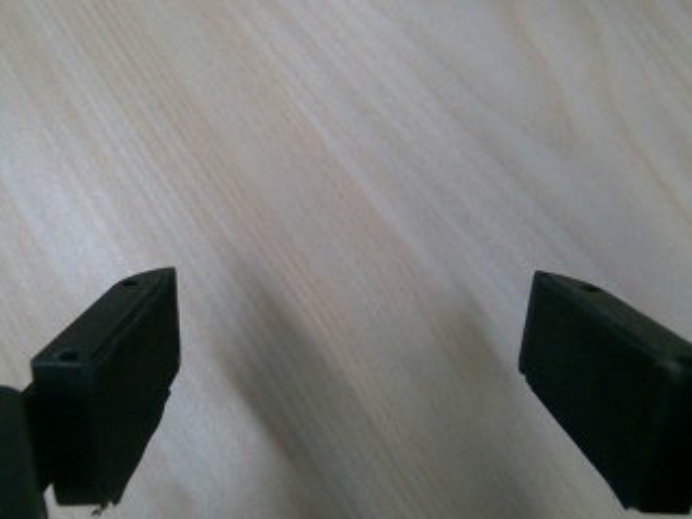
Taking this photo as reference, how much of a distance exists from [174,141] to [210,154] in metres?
0.01

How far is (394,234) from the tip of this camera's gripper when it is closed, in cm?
2.3

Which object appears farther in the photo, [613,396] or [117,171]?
[117,171]

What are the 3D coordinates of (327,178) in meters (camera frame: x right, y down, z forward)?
(-0.005, -0.021, 0.125)

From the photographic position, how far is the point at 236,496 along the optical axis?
11.5 centimetres

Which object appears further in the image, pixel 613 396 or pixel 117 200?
pixel 117 200

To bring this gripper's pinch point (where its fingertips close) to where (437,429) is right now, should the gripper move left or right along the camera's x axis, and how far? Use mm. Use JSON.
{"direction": "right", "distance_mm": 24}

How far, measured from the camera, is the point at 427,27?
5.13 inches

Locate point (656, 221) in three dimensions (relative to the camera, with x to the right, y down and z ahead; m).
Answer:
(0.077, -0.009, 0.124)

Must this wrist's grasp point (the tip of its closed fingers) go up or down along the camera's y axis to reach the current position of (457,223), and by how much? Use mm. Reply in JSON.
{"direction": "up", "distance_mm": 18}

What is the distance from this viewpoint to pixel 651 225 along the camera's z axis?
0.12m

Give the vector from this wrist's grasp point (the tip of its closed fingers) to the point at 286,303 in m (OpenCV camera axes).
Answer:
(-0.014, 0.003, 0.008)

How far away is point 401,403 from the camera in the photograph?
4.66 inches

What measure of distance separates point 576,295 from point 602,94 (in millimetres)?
72

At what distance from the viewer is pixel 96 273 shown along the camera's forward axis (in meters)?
0.12

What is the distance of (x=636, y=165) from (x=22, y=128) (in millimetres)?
166

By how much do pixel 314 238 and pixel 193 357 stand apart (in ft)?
0.14

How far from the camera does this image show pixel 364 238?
0.12m

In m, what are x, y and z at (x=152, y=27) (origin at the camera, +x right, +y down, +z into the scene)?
(-0.056, -0.067, 0.130)

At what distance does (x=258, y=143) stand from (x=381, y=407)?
0.08m

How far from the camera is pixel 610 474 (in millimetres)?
75

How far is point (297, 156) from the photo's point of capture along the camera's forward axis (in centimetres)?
12.5

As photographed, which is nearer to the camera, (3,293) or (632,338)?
(632,338)

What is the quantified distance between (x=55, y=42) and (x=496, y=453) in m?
0.16

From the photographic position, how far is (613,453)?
0.244 ft
